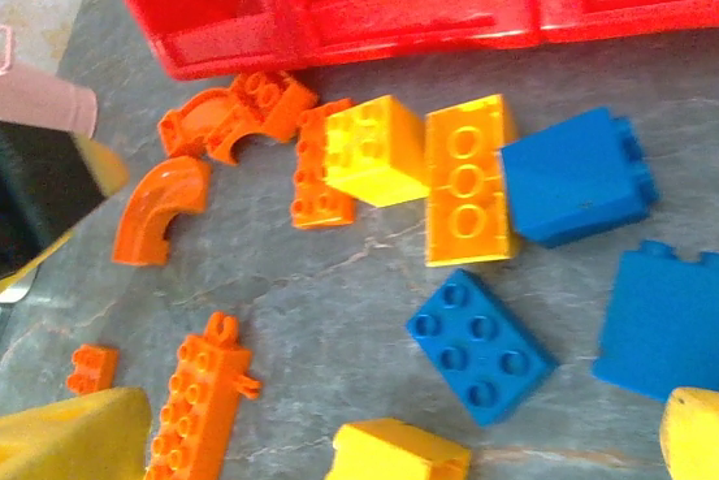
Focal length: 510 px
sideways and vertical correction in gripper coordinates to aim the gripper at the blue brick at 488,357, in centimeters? Right 2.8 cm, down 4.6 cm.
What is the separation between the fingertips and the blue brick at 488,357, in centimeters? 8.8 cm.
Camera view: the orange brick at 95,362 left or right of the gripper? Left.
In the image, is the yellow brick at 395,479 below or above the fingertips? Below.
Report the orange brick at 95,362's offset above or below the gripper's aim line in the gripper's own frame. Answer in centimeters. Down 15.0 cm.
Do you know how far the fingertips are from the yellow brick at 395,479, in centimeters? 9.3 cm.
